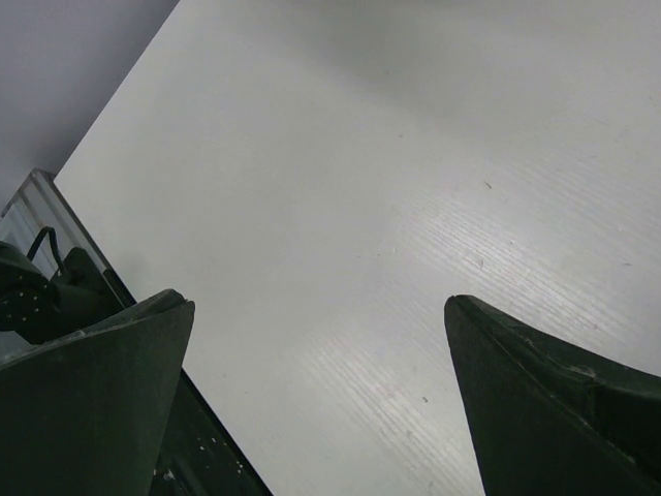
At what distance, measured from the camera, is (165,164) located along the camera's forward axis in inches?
20.70

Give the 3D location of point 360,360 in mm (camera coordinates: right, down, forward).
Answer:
(24, 90, 357)

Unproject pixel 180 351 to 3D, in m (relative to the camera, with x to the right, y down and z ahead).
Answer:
(-0.048, 0.033, 0.140)

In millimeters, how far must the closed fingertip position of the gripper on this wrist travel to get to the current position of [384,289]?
220

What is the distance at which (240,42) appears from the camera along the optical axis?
522 mm

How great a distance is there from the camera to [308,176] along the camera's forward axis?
427 millimetres

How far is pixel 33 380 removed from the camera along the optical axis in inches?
2.84

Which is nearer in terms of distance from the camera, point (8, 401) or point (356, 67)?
point (8, 401)

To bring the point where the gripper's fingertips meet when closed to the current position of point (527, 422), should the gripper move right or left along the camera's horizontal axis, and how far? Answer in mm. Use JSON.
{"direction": "right", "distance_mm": 45}

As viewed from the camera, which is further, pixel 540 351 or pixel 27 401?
pixel 540 351

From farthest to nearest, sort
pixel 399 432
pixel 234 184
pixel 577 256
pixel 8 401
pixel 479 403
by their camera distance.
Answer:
pixel 234 184
pixel 399 432
pixel 577 256
pixel 479 403
pixel 8 401

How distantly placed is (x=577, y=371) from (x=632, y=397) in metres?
0.019

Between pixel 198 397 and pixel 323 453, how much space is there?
138 mm

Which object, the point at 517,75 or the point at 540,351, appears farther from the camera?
the point at 517,75

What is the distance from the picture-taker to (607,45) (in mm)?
335

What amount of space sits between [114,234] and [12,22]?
0.954ft

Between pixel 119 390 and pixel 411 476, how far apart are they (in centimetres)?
27.8

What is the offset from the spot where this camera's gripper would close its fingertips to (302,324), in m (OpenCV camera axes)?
(-0.020, 0.049, 0.240)

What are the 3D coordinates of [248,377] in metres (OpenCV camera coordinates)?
(-0.074, 0.117, 0.400)

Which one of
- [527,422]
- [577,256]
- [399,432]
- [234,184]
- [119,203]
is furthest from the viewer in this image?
[119,203]

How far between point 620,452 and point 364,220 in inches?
13.00

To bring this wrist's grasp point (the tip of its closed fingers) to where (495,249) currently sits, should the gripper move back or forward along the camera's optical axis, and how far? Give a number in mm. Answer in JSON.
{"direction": "forward", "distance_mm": 184}

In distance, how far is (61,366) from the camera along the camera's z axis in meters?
0.081

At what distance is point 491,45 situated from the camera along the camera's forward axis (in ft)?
1.240

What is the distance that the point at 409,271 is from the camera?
0.359 m

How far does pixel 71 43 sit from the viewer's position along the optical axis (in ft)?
1.929

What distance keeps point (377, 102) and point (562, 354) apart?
36.0 cm
